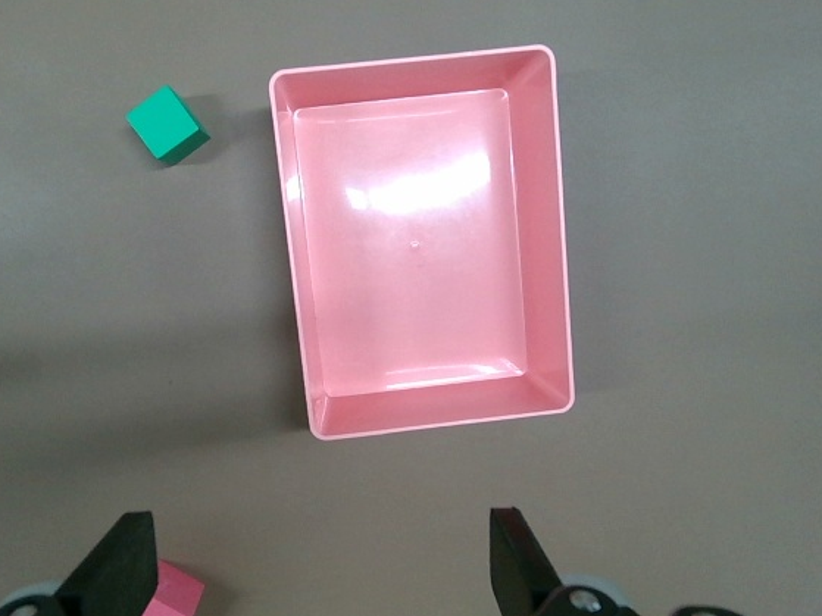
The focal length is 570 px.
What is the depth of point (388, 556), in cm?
63.4
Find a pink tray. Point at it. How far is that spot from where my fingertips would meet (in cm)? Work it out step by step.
Where the fingertips would meet: pixel (323, 518), depth: about 16.4 cm
Pink tray: pixel (550, 221), depth: about 51.3 cm
Ahead = object depth - fingertip depth = 51.3 - 16.4 = 34.9 cm
Right of the fingertips: about 18.2 cm
Down from the fingertips: about -14.1 cm
Distance = sqrt(ahead^2 + right^2 + down^2) = sqrt(34.9^2 + 18.2^2 + (-14.1)^2) = 41.8 cm
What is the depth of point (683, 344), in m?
0.611
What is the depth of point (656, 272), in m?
0.599
